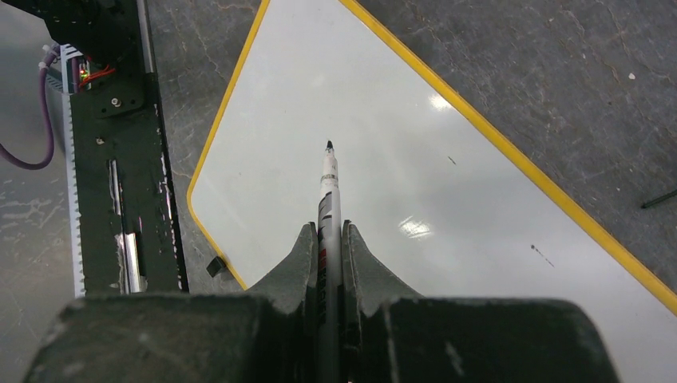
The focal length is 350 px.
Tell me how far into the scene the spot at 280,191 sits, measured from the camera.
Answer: 289 millimeters
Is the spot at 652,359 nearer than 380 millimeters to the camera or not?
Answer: yes
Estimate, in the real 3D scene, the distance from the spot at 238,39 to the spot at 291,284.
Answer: 451 millimeters
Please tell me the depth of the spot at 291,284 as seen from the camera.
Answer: 81 millimeters
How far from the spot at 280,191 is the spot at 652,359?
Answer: 247 millimeters
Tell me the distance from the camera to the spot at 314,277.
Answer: 89 millimeters
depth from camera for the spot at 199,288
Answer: 386 millimeters
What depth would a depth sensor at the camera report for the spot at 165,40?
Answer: 465 millimeters
